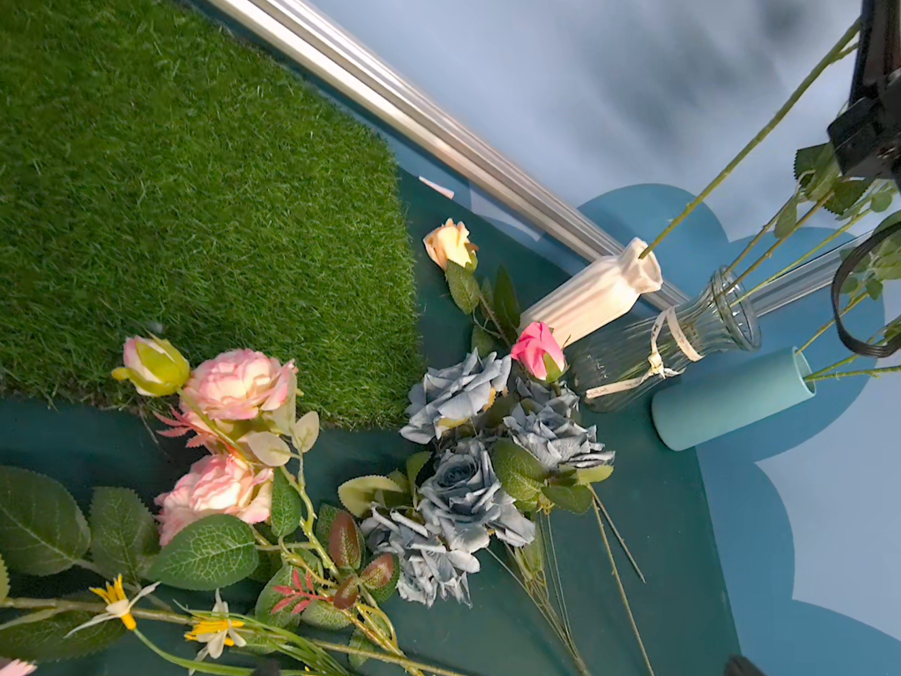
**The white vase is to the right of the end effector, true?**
Yes

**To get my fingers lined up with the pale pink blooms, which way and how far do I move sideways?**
Left: 0.147 metres

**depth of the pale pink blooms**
0.254 metres

